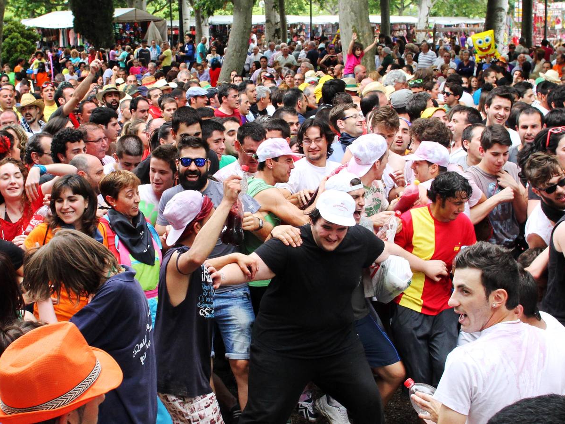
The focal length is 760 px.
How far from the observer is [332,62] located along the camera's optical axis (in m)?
22.5

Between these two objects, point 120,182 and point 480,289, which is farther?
point 120,182

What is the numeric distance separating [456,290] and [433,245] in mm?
1869

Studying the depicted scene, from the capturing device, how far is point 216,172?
6.68 metres

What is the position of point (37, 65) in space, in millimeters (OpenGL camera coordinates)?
(-7874, 4722, -24564)

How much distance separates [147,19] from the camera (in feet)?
120

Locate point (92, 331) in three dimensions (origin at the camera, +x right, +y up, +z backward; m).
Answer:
(-0.82, -0.51, -3.28)

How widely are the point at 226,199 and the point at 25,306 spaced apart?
134 cm

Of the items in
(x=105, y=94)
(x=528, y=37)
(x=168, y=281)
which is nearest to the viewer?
(x=168, y=281)

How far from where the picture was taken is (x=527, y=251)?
16.7ft

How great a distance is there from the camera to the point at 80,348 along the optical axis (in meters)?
2.74

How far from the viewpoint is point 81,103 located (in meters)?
10.4

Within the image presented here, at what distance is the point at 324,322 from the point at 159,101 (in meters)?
7.23

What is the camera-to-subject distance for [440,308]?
507cm

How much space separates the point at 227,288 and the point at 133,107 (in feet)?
20.2

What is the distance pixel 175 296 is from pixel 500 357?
71.3 inches

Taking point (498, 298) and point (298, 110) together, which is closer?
point (498, 298)

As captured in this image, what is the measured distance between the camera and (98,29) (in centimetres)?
3311

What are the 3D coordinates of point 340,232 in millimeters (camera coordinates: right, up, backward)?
(324, -117, -4251)

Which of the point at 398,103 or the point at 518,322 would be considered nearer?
the point at 518,322

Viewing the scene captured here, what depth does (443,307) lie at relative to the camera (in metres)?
5.08

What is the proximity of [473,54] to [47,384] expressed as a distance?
24041mm

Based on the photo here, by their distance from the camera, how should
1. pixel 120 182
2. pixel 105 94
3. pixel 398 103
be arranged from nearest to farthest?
pixel 120 182 → pixel 398 103 → pixel 105 94
